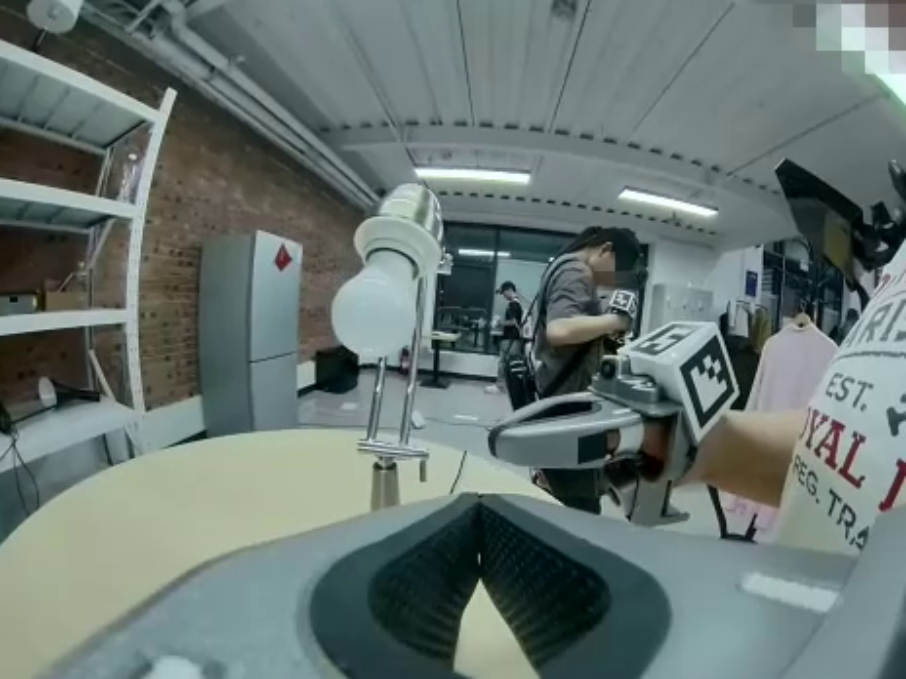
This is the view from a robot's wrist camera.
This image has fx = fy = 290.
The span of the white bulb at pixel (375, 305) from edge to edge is 5 cm.
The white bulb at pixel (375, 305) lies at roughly 15 cm from the camera.
